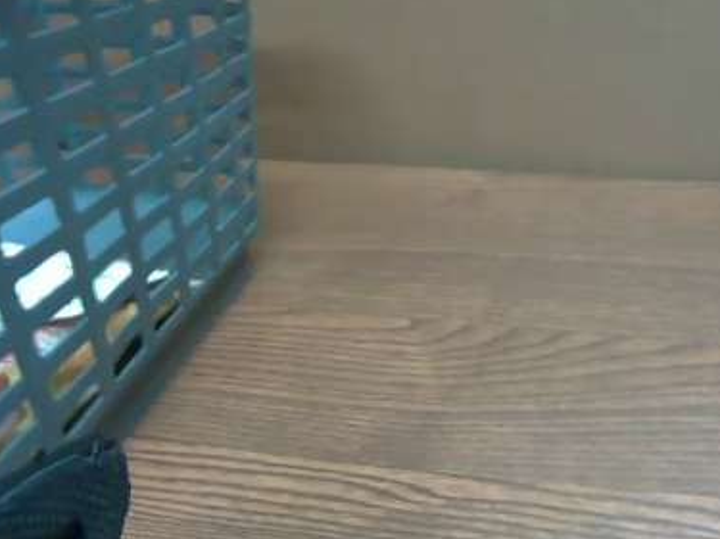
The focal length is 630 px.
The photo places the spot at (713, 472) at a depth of 28.2 centimetres.
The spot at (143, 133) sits 28.0 centimetres from the camera.
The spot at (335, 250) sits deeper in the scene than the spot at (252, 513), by 19.9 centimetres.
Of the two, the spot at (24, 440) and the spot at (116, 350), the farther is the spot at (116, 350).
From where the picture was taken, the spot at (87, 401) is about 28.8 centimetres away.
